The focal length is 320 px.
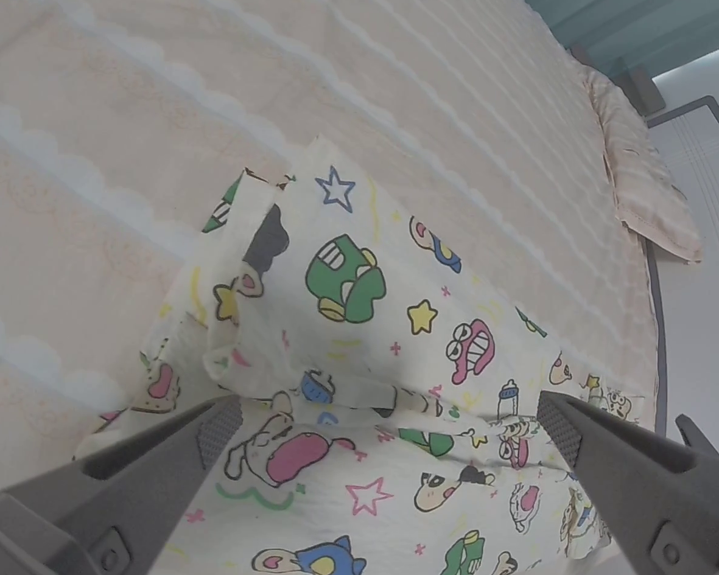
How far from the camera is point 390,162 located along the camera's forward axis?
21.3cm

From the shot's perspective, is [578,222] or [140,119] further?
[578,222]

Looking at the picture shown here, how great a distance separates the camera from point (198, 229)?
0.141 m

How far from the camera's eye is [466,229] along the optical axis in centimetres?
24.9

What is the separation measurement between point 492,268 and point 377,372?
0.149 metres

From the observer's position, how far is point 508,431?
0.698 feet

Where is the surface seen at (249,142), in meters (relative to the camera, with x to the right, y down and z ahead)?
(-0.062, -0.079, 0.158)

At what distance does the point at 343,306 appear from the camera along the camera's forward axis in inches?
6.85

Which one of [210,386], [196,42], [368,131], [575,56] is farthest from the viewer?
[575,56]

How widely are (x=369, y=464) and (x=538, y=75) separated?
0.699 metres

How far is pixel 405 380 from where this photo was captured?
19.1 centimetres

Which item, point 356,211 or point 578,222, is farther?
point 578,222

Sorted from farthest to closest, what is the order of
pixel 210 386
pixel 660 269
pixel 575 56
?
pixel 575 56, pixel 660 269, pixel 210 386

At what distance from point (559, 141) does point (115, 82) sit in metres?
0.596

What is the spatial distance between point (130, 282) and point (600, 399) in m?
0.464

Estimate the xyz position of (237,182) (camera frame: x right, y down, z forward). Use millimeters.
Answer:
(-64, -53, 153)

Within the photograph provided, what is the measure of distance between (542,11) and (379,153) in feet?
4.803

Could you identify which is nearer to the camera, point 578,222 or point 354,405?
point 354,405

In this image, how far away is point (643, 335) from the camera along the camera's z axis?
1.870 feet

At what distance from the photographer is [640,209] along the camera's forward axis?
23.24 inches

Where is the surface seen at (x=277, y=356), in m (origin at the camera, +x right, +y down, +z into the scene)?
(-0.036, 0.031, 0.138)

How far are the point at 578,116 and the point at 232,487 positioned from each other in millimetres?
906

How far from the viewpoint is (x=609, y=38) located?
0.883m
